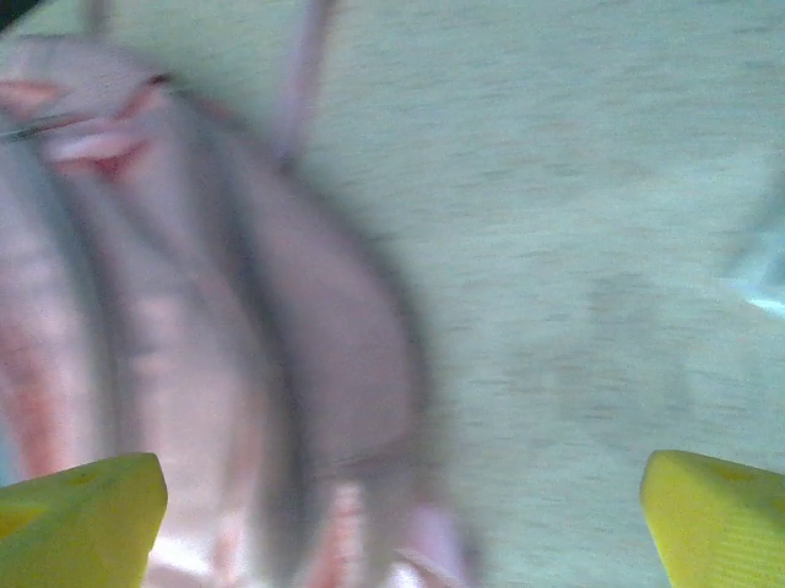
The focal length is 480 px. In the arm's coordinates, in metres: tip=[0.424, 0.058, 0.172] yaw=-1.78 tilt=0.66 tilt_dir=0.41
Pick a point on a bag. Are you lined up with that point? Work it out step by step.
Bag: pixel (194, 317)
Going straight down, the gripper lands at: (533, 385)
Error right in the picture ≈ -0.113 m
Error up in the picture ≈ 0.034 m
Picture right, in the arm's axes = (cos(yaw), sin(yaw)) = (cos(-1.78), sin(-1.78)) = (-0.208, -0.978)
Picture up, in the arm's axes = (-sin(yaw), cos(yaw)) = (0.978, -0.208)
Move = error right × picture right + error up × picture up = -0.113 × (-0.208, -0.978) + 0.034 × (0.978, -0.208) = (0.057, 0.103) m
New position = tip + move = (0.424, 0.058) + (0.057, 0.103) = (0.481, 0.161) m
Distance to move = √(0.057² + 0.103²) = 0.118 m
Lined up (within 0.02 m)? 0.118 ≥ 0.02, so no
